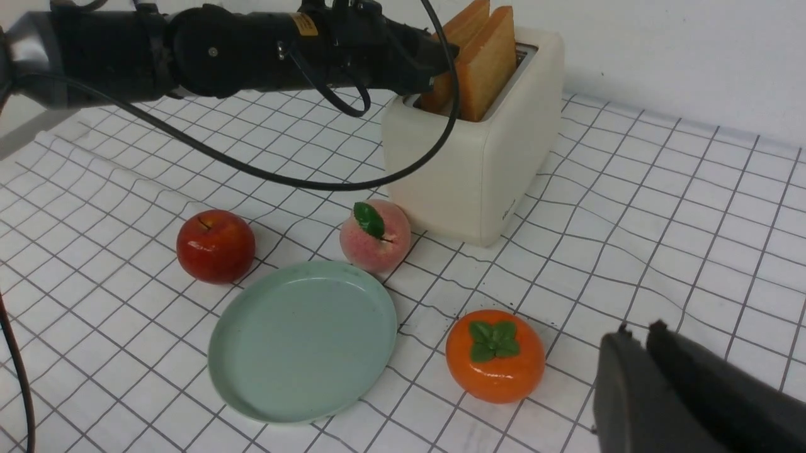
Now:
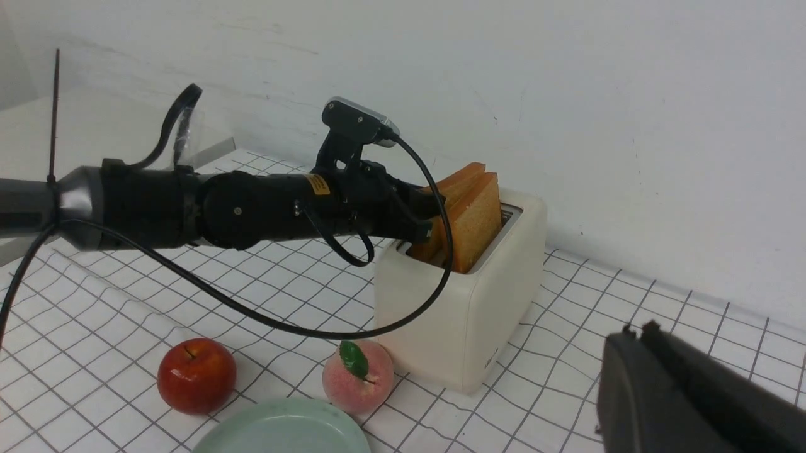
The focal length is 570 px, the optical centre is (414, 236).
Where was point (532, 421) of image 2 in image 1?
[552, 267]
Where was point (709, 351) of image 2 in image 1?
[736, 186]
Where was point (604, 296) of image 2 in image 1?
[626, 138]
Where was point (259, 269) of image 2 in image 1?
[265, 140]
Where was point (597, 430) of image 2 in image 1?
[618, 272]
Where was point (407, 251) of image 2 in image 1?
[414, 104]
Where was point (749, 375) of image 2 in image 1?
[777, 207]
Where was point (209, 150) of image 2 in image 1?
hidden
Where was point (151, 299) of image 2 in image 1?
[161, 177]
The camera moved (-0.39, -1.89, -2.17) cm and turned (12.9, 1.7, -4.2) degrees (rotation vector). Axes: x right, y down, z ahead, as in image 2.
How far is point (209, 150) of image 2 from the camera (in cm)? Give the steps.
In image 1: hidden, so can't triangulate
Depth by eye ≈ 121.6 cm
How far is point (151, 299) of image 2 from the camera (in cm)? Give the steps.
In image 1: (161, 177)
Lens distortion: small
Corrected for the turn = (161, 177) rotated by (-12.9, -1.7, 4.2) degrees = (141, 287)
Shift in y = 287 - 299 = -12 px
Pixels from centre = 287 - 236 = 51 px
Depth = (focal length * move down - pixels from centre * move ahead) / shift = (570 * (-1.89) - 51 * (-2.17)) / (-12) = (-1077.3 - (-110.67)) / (-12) = -966.63 / (-12) = 80.6 cm
